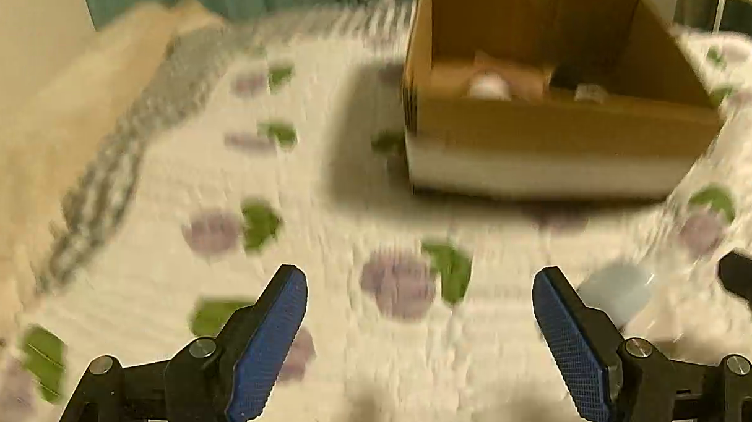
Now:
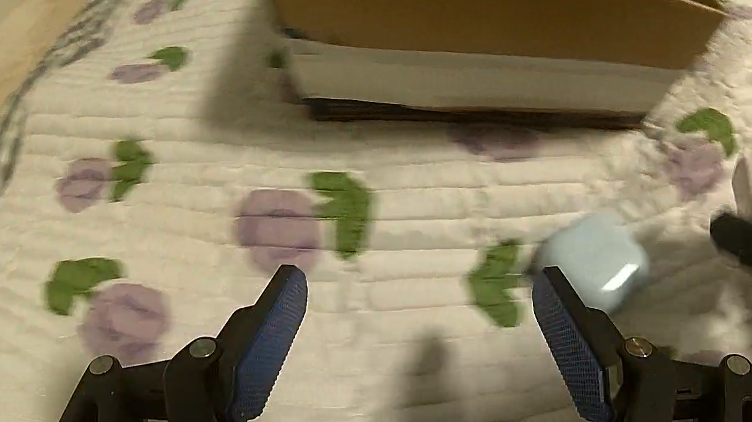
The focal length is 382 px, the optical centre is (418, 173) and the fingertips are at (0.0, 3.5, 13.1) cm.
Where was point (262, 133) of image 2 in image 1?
[377, 205]
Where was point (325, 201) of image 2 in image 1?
[432, 260]
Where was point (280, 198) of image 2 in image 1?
[398, 257]
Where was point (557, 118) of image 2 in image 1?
[600, 199]
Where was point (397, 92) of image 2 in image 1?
[488, 180]
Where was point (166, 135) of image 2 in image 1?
[290, 199]
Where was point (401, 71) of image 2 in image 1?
[494, 167]
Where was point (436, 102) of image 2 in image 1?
[514, 187]
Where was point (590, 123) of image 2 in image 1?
[624, 201]
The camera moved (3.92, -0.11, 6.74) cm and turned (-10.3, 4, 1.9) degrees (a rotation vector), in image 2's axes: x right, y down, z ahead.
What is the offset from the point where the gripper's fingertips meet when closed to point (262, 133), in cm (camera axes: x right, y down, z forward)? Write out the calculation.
Match in image 1: (377, 205)
Lens distortion: too large to triangulate
Depth by eye ≈ 20.3 cm
Right of the camera ≈ -8.8 cm
Down from the camera ≈ -2.3 cm
Offset = (right, down, depth) - fingertips = (-8.8, -2.3, 20.3) - (0.0, 3.5, 13.1) = (-8.8, -5.8, 7.2) cm
Between the fingers? no
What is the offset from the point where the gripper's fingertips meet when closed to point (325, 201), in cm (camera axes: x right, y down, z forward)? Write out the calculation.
Match in image 1: (432, 260)
Lens distortion: small
Corrected for the turn = (432, 260) rotated by (10.3, -4, -1.9) degrees = (407, 190)
Parallax in x = 407 - 325 = 82 px
Pixels from centre = 407 - 418 = -11 px
Depth = (focal length · move right - pixels from centre · move ahead) / parallax = (382 · 3.92 - (-11) · 6.74) / 82 = (1497.44 - (-74.14)) / 82 = 1571.58 / 82 = 19.2 cm
Right of the camera = (x - centre x) · depth / focal length = (325 - 418) · 19.2 / 382 = -4.7 cm
Down from the camera = (y - centre y) · depth / focal length = (201 - 173) · 19.2 / 382 = 1.4 cm
Offset = (right, down, depth) - fingertips = (-4.7, 1.4, 19.2) - (0.0, 3.5, 13.1) = (-4.7, -2.1, 6.1) cm
Between the fingers? no
